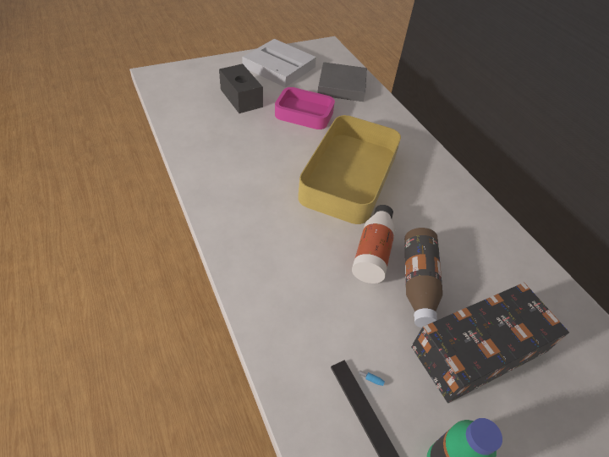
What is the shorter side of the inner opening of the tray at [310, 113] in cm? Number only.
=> 6.8
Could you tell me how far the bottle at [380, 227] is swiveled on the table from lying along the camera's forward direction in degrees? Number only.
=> 12
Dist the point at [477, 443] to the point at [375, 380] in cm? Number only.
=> 16.0
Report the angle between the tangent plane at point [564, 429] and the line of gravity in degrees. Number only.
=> 90
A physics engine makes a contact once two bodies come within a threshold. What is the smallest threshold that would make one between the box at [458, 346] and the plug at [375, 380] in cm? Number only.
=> 6.0
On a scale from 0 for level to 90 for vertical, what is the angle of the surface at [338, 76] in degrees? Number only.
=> 0
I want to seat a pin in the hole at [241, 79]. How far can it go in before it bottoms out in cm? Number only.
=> 0.9
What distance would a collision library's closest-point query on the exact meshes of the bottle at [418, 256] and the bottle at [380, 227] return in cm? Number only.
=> 1.6
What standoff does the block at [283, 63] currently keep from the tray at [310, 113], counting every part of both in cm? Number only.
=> 4.2
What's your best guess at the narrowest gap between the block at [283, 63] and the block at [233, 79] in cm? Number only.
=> 5.2
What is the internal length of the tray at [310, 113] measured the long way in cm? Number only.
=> 9.7
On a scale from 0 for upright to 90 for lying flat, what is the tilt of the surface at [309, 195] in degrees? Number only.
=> 0
